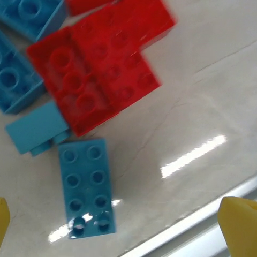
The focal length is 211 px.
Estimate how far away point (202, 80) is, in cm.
16.3
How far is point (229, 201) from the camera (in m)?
0.085
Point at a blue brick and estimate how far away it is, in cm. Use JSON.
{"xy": [87, 186], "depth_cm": 13.9}
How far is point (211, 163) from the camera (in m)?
0.165
